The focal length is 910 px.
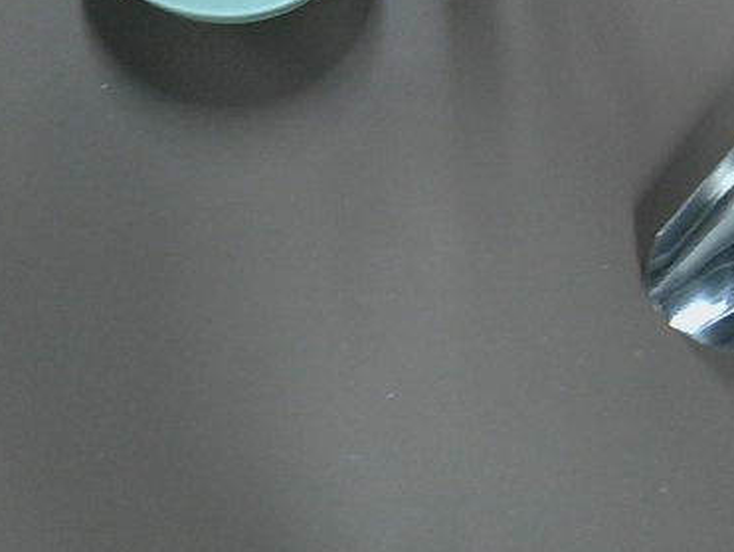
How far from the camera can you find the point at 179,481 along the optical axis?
404 mm

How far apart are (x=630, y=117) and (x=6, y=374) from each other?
30.4 centimetres

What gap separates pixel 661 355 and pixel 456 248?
4.15 inches

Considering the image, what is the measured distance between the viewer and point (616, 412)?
1.369 feet

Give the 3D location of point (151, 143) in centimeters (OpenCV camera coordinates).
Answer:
(-9.7, -6.0, 40.9)

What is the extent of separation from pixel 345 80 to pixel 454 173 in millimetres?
65

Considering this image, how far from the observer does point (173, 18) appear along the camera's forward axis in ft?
1.350

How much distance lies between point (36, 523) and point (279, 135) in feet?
0.668

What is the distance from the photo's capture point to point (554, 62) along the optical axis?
1.384 feet

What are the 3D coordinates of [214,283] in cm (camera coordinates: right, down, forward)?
(-6.8, 0.4, 40.8)

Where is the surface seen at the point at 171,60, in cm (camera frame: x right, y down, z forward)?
(-8.8, -9.7, 41.1)

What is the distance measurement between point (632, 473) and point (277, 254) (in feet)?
0.618

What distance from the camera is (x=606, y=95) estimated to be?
423mm

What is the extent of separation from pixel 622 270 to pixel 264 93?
18.1 centimetres

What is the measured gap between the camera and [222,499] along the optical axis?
40.5 centimetres

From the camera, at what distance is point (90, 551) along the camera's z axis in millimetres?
400

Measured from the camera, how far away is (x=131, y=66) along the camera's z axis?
41.0 centimetres

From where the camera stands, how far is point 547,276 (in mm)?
418
